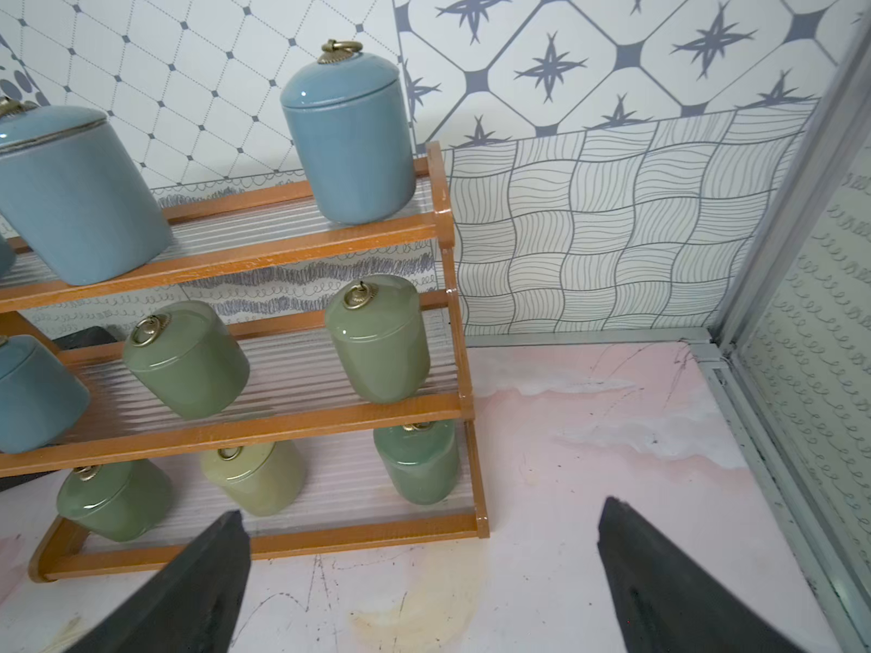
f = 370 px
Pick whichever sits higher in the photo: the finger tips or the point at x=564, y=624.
the finger tips

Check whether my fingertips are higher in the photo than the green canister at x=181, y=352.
no

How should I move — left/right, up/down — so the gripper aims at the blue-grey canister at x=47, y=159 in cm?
left by 21.9cm, up by 7.1cm

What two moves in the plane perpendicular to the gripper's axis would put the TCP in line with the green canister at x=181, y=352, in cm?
left by 19.2cm, down by 6.4cm

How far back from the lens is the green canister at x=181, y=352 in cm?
29.1cm

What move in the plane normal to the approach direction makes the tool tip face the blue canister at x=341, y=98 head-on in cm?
left by 4.6cm, up by 9.9cm

